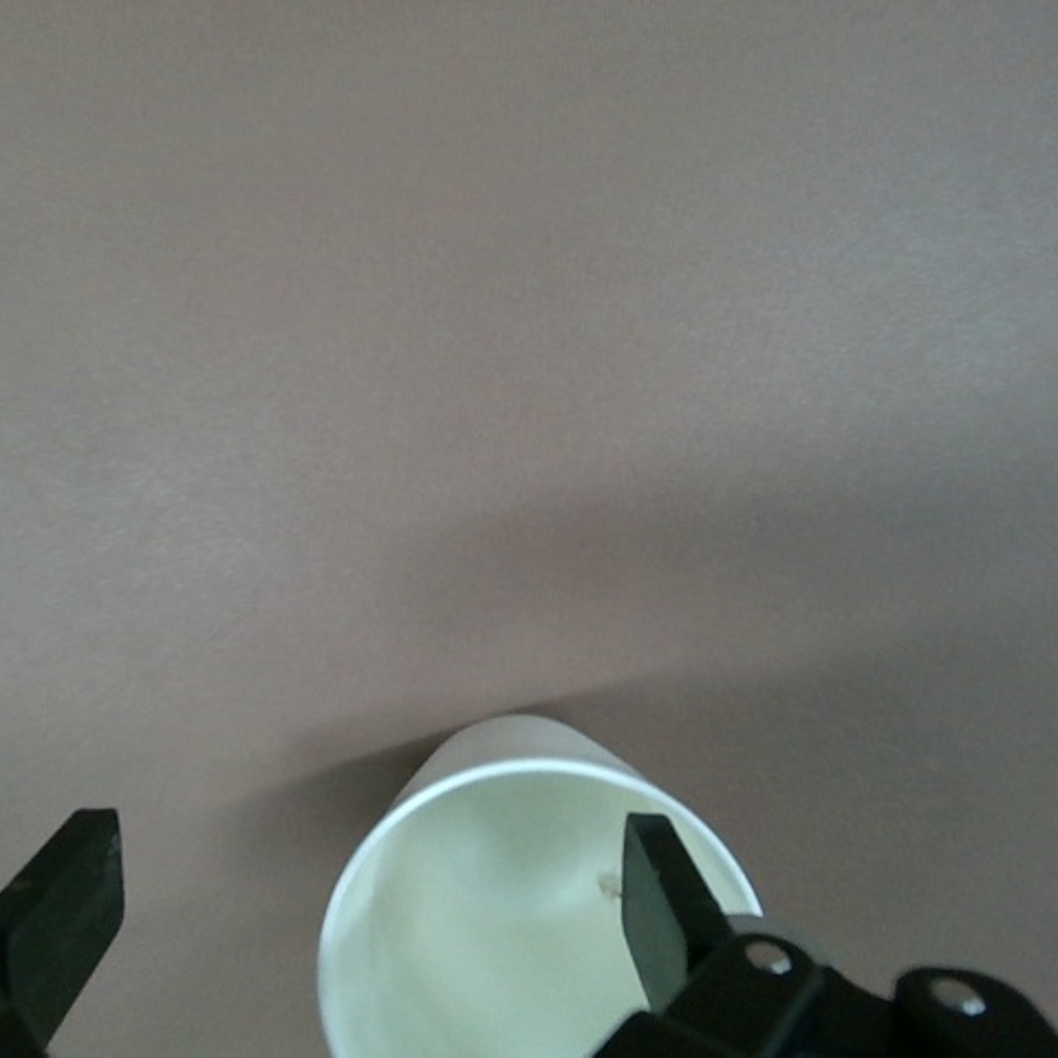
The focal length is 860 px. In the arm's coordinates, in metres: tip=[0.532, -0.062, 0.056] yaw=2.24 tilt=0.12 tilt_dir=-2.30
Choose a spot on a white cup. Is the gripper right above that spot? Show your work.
White cup: at (470, 935)
Spot straight below the gripper: (372, 861)
Error right in the picture: about 0.020 m
Error up in the picture: about -0.035 m
Picture right, in the arm's axes = (cos(yaw), sin(yaw)) = (cos(2.24), sin(2.24)) = (-0.620, 0.784)
Picture up, in the arm's axes = (-sin(yaw), cos(yaw)) = (-0.784, -0.620)
Move = error right * picture right + error up * picture up = 0.020 * (-0.620, 0.784) + (-0.035) * (-0.784, -0.620) = (0.015, 0.037) m
New position = tip + move = (0.532, -0.062) + (0.015, 0.037) = (0.547, -0.025) m
Distance to move = sqrt(0.015^2 + 0.037^2) = 0.040 m
Lined up (within 0.02 m)? 0.040 >= 0.02, so no
